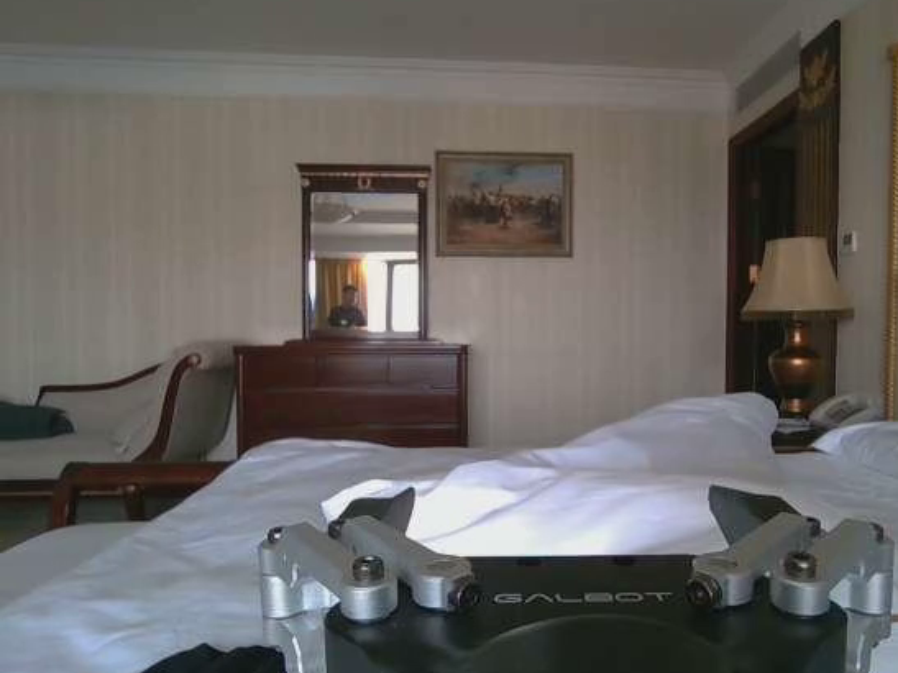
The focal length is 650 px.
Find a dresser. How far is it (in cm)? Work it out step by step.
Position in the image: (396, 393)
Edge pixels: (236, 398), (464, 390)
Apparent size = sqrt((464 - 236)**2 + (398 - 390)**2) = 228 px
True size ~ 111.6 cm
Distance from the camera = focal length * true size / apparent size = 650 * 111.6 / 228 = 318.2 cm
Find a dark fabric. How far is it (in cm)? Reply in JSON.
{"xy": [56, 424], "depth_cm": 330.9}
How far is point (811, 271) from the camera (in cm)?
248.8
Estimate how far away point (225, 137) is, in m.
3.562
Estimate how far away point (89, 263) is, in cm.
351.4
